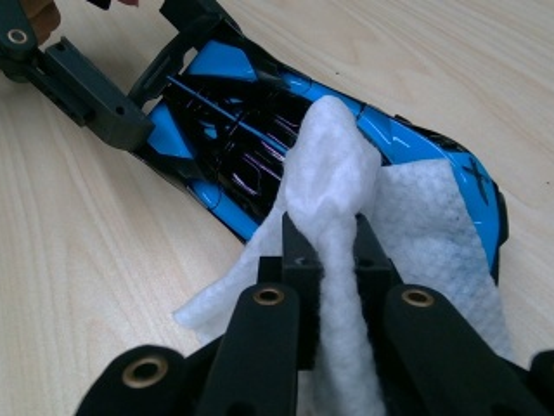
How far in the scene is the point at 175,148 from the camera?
0.15 metres

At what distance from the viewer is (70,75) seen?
12.3 cm

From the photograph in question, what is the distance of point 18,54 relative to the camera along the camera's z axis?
0.12 m

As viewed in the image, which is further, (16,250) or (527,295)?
(16,250)

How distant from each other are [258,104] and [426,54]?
108mm

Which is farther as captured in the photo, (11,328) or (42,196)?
(42,196)

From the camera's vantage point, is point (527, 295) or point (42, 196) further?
point (42, 196)

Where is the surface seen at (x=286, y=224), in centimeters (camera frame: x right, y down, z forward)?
(0.2, 0.4, 9.1)

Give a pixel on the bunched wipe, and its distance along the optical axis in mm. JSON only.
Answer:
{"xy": [426, 215], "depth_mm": 96}

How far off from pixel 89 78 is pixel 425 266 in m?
0.12

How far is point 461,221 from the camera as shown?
0.306 feet

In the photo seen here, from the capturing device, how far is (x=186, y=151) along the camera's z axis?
0.486 ft

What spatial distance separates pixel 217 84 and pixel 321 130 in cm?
7.2

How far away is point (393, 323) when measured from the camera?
2.43 inches

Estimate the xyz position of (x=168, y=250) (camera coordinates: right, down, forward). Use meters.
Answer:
(-0.044, 0.017, 0.154)

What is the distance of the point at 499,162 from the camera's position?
0.506 feet

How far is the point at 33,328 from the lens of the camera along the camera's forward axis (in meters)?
0.14
